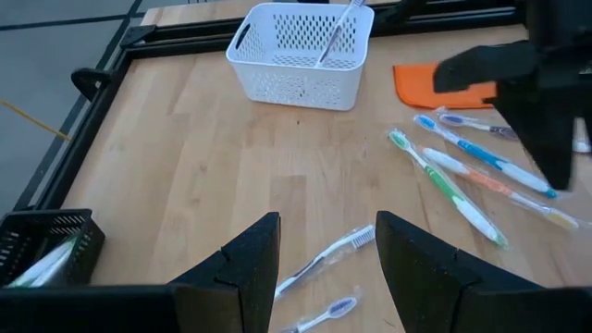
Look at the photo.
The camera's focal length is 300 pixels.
**Checking: how far is pixel (507, 113) from my camera right now? Reply in plain English.**
That's 0.216 metres.

**Could you work out the distance between pixel (512, 153) and pixel (233, 279)? Reply in plain English.**
That's roughly 0.429 metres.

**I need the actual distance from pixel (44, 104) to pixel (507, 113), not the on-screen one. Reply in plain English.**
Roughly 2.476 metres in a straight line.

**Tell which is farther away: pixel (553, 228) or pixel (233, 279). Reply in plain English.**
Looks like pixel (553, 228).

